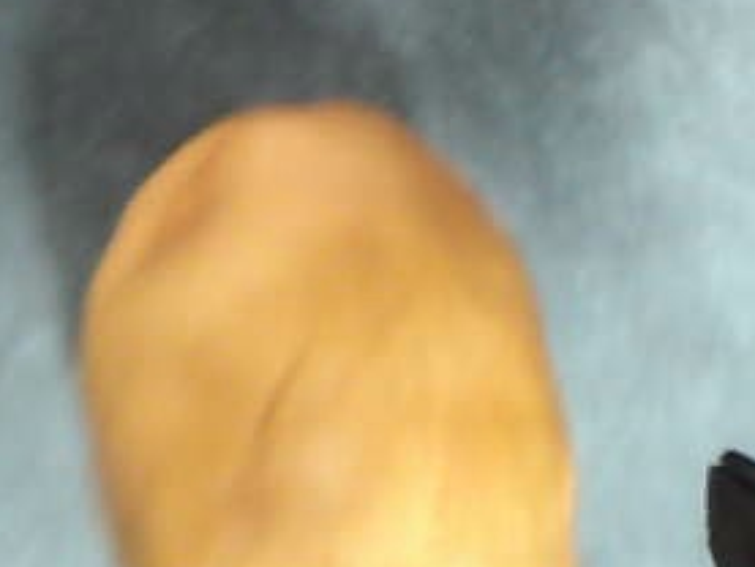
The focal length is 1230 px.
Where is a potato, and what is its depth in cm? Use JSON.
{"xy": [331, 415], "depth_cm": 12.7}
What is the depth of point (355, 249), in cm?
13.0
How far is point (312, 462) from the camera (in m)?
0.126
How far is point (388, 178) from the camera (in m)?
0.136
